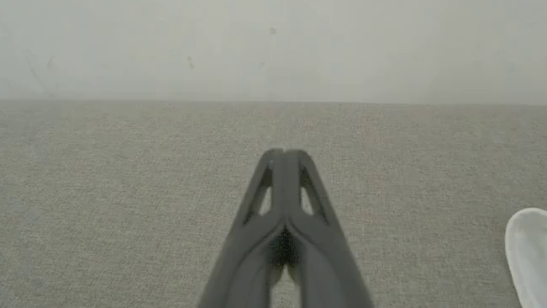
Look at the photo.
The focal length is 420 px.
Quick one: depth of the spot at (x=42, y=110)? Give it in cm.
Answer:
48 centimeters or so.
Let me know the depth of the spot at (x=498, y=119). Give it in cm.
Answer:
About 41 centimeters from the camera.
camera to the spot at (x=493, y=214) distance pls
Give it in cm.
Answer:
I'd estimate 30 centimeters.
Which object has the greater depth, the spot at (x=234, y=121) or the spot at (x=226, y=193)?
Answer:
the spot at (x=234, y=121)
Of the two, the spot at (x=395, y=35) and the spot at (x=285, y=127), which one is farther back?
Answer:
The spot at (x=395, y=35).
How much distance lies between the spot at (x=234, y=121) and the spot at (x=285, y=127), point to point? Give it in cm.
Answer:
approx 6 centimeters
